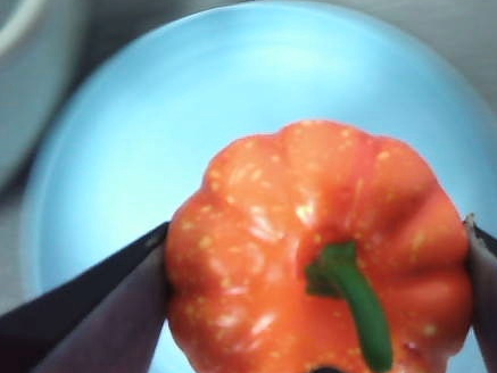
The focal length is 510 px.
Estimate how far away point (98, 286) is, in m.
0.094
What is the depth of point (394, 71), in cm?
23.5
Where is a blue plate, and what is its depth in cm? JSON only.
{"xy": [275, 92], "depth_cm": 24.0}
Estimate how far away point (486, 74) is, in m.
0.252
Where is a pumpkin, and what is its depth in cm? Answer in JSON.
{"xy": [321, 263], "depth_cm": 10.0}
